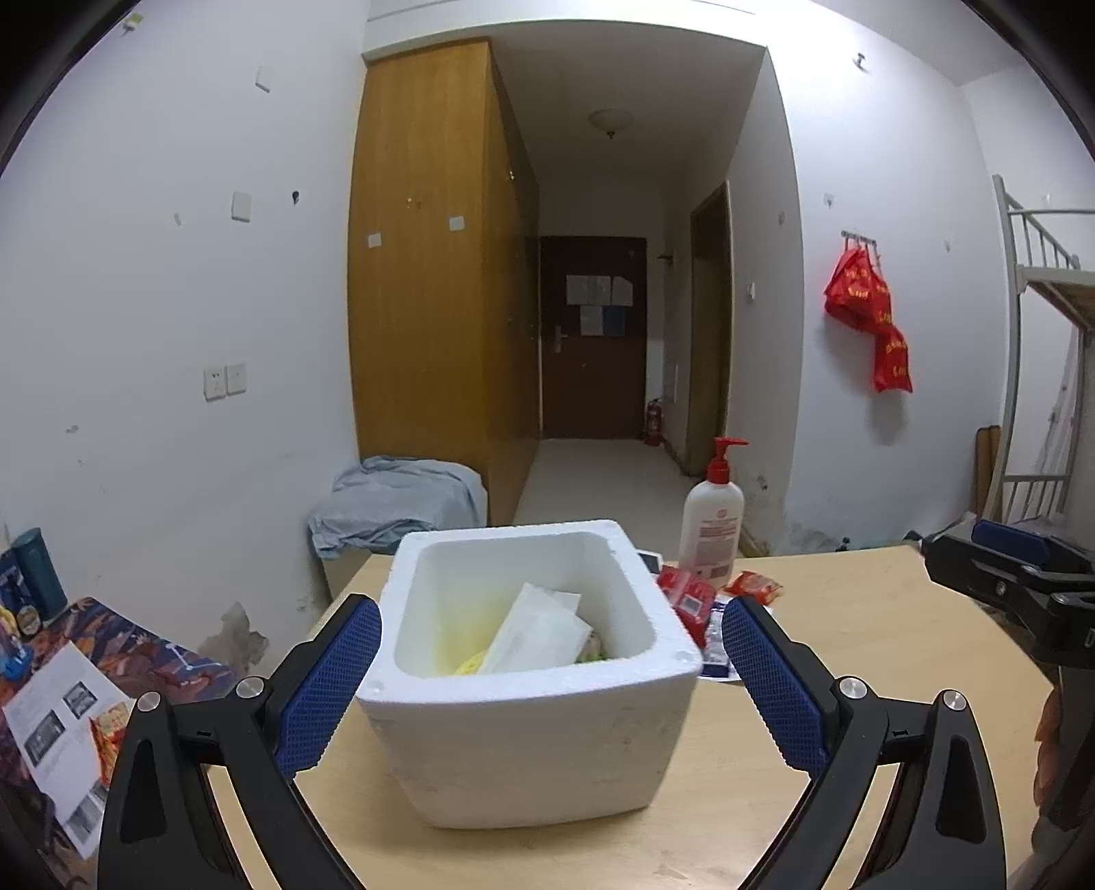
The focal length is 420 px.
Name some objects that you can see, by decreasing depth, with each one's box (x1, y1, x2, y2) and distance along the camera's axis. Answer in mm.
- red fire extinguisher: [644, 398, 663, 447], 4041 mm
- brown door: [541, 237, 647, 439], 3828 mm
- brown door: [682, 185, 732, 475], 2584 mm
- wooden wardrobe: [348, 40, 539, 524], 1544 mm
- grey cloth: [309, 456, 487, 559], 1406 mm
- red plastic bag: [873, 325, 913, 393], 1286 mm
- red plastic bag: [825, 246, 891, 333], 1190 mm
- white pump bottle: [678, 437, 748, 587], 473 mm
- red snack packet: [725, 570, 782, 607], 460 mm
- red snack packet: [656, 565, 716, 650], 424 mm
- white styrofoam box: [357, 521, 701, 828], 190 mm

